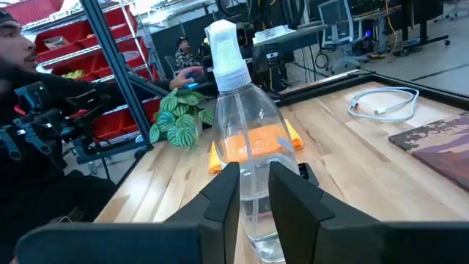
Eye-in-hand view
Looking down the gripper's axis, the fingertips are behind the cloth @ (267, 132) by 55 mm.
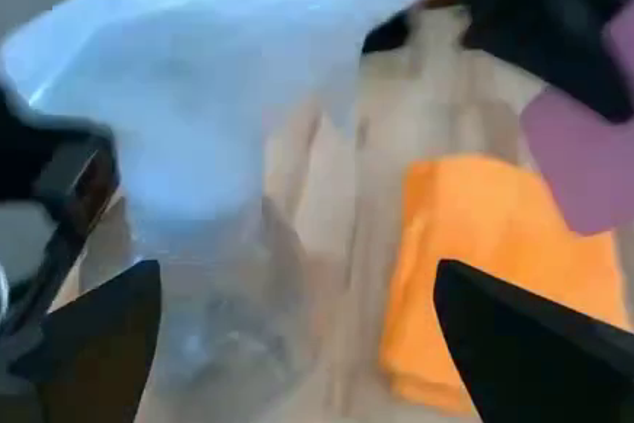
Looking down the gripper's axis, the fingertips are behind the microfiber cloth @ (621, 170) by 98 mm.
